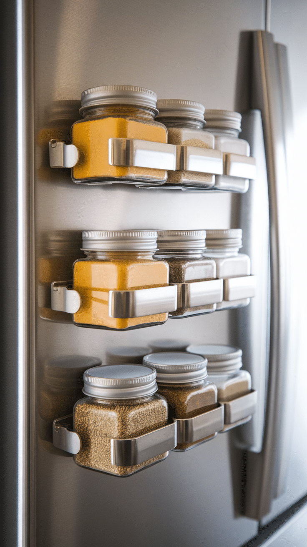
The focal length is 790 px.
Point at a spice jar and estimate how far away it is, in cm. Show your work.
Pixel: (117, 413)
Edges: (94, 468), (136, 365)
Span in the image = sqrt((136 - 94)^2 + (468 - 365)^2) = 111 px
True span: about 7.2 cm
Distance from the camera = focal length * true span / span in the image = 790 * 7.2 / 111 = 51.2 cm
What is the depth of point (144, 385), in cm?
52.4
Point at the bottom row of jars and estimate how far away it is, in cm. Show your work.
Pixel: (159, 406)
Edges: (80, 435), (249, 375)
Span in the image = sqrt((249 - 80)^2 + (435 - 375)^2) = 179 px
True span: about 12.3 cm
Distance from the camera = focal length * true span / span in the image = 790 * 12.3 / 179 = 54.3 cm
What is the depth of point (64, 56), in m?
0.522
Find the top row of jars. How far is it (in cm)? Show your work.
Pixel: (154, 143)
Edges: (52, 139), (252, 159)
Span in the image = sqrt((252 - 52)^2 + (159 - 139)^2) = 201 px
True span: about 13.2 cm
Distance from the camera = focal length * true span / span in the image = 790 * 13.2 / 201 = 51.9 cm
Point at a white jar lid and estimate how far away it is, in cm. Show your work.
Pixel: (118, 96)
Edges: (81, 96), (156, 96)
Span in the image = 156 - 81 = 75 px
True span: about 4.8 cm
Distance from the camera = focal length * true span / span in the image = 790 * 4.8 / 75 = 50.6 cm
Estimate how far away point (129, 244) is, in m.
0.516
